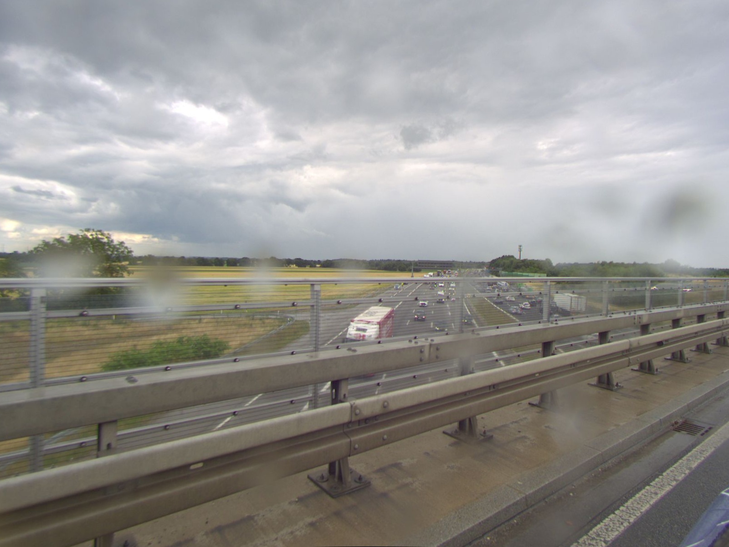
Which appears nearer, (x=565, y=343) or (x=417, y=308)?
(x=417, y=308)

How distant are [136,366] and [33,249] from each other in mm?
54361

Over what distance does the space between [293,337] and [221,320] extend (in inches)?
791

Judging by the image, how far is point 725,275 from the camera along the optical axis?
40.7 feet

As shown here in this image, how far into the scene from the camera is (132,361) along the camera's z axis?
32221mm

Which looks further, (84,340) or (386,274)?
(84,340)

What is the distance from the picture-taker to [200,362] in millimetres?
39566

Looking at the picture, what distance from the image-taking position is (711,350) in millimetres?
7751

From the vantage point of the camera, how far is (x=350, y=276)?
4.17m

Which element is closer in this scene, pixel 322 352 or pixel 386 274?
pixel 386 274

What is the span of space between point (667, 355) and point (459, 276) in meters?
4.31

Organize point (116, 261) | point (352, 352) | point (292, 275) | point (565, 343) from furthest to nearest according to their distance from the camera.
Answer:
point (116, 261)
point (352, 352)
point (565, 343)
point (292, 275)

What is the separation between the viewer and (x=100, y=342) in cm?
5278

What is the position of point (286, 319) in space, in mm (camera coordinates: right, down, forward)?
(-11985, 6727, 69544)

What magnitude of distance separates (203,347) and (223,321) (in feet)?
89.2

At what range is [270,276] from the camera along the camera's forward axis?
369 cm

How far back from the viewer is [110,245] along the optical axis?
242 ft

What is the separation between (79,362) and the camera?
41.0 meters

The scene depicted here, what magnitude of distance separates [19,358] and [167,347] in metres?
17.5

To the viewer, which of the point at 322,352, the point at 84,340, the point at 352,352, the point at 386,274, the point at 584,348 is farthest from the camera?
the point at 84,340

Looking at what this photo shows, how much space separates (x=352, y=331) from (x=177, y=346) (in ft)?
48.7

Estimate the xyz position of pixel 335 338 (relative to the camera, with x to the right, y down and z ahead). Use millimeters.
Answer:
(-3385, 7285, 52974)

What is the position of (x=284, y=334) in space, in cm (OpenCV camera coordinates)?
(-982, 723, 5584)
